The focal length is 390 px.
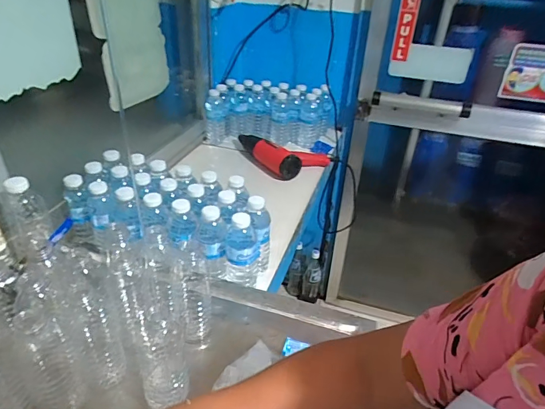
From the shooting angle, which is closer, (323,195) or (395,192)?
(323,195)

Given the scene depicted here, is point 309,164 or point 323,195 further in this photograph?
point 323,195

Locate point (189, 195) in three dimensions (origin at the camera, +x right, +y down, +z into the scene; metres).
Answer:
(-0.158, -0.018, 0.737)

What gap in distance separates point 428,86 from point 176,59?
847mm

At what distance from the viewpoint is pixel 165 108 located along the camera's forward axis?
127.2 cm

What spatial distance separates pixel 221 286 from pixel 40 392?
299 millimetres

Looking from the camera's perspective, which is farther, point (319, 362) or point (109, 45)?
point (109, 45)

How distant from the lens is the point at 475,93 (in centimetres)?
180.4

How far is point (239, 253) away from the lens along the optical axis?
66.9cm

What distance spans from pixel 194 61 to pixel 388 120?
662mm

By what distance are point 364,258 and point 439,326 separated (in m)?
1.695

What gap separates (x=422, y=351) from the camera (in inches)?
12.52

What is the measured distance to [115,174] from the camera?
2.547 feet

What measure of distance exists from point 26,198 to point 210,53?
0.846 meters

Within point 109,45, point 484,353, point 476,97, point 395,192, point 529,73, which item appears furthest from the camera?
point 395,192

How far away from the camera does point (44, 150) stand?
1027 millimetres

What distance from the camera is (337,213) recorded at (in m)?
1.596

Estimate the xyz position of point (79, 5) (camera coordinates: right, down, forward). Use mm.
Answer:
(-385, -397, 775)

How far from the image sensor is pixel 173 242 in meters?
0.690

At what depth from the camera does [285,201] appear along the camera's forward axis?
1307 mm

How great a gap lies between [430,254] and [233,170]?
50.89 inches

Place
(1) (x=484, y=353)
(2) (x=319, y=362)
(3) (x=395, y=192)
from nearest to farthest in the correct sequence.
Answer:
(1) (x=484, y=353)
(2) (x=319, y=362)
(3) (x=395, y=192)

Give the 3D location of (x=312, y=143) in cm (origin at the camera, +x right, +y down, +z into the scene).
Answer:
(13.4, -20.6, 131.1)
